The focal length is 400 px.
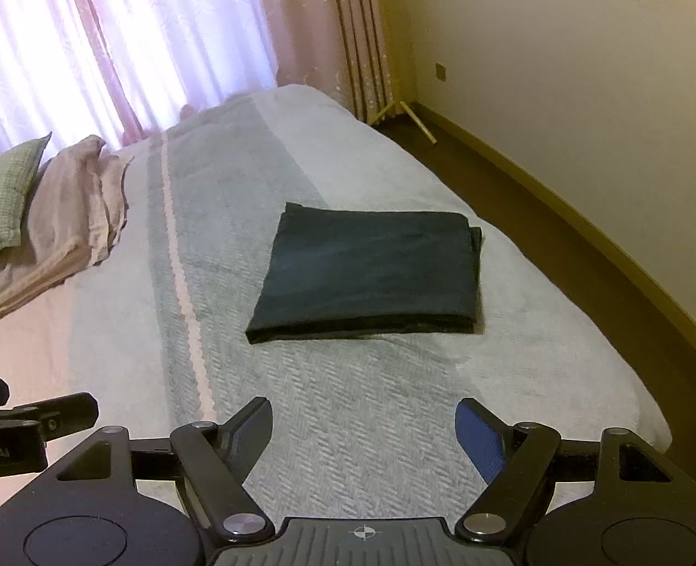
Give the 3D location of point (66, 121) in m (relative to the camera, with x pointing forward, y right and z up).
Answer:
(1.434, -1.307, 0.771)

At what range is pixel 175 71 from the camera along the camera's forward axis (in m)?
1.516

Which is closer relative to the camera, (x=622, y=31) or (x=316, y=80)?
(x=622, y=31)

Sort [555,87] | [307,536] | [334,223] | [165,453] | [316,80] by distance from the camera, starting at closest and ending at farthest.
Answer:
[307,536] < [165,453] < [334,223] < [555,87] < [316,80]

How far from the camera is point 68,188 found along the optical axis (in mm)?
800

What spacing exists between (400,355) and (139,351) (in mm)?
416

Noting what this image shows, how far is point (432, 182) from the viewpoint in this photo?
72.7 centimetres

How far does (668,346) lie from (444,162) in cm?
136.4

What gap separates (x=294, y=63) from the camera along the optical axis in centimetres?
174.7

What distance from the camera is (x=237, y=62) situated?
5.300ft

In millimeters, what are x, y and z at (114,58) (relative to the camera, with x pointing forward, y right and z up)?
(1346, -1014, 993)

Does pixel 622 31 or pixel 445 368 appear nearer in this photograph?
pixel 445 368

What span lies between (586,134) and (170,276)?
1.462 m

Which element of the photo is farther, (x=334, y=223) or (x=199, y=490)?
(x=334, y=223)

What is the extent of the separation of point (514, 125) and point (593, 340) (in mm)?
1474

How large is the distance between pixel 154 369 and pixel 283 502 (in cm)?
30.0

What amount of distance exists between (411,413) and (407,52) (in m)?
2.205

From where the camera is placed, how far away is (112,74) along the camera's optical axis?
1.376m

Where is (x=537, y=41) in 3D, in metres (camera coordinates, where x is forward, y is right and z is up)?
(1.240, 0.731, 0.949)

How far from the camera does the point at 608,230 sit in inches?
53.31

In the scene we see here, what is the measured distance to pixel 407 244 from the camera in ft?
1.936

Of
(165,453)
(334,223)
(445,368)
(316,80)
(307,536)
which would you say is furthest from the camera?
(316,80)

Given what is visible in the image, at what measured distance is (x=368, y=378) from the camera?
481 mm
